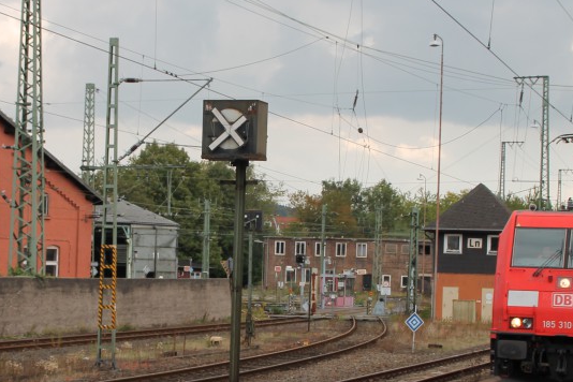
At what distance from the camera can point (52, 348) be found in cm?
2631

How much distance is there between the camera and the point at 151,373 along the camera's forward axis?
2097cm

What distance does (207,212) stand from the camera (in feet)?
162

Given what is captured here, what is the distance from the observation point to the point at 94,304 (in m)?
32.3

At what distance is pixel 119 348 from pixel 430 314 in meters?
29.9

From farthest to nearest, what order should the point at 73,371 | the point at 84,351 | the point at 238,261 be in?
the point at 84,351, the point at 73,371, the point at 238,261

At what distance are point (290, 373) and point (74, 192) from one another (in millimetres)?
28636

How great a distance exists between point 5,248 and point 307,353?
22287 mm

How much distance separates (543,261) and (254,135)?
8.61 metres

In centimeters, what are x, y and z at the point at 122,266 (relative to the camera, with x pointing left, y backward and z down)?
(1070, -6800, 495)

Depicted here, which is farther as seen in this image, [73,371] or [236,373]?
[73,371]

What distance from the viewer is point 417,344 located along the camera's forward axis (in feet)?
109

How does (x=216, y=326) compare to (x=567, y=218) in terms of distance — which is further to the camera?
(x=216, y=326)

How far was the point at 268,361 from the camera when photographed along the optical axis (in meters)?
25.6

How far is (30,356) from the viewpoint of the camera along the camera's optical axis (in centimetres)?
2392

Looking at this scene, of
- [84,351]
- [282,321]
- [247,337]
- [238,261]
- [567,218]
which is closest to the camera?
[238,261]

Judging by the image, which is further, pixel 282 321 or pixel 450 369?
pixel 282 321

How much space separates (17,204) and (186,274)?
155 ft

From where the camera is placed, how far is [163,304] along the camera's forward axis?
1423 inches

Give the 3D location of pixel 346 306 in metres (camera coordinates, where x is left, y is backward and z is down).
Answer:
(-3.79, -67.06, 7.37)

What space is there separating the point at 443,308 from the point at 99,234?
23765mm

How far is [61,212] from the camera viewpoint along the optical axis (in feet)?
159

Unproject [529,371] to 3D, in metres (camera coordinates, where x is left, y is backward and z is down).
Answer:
(-3.95, -17.27, 2.95)
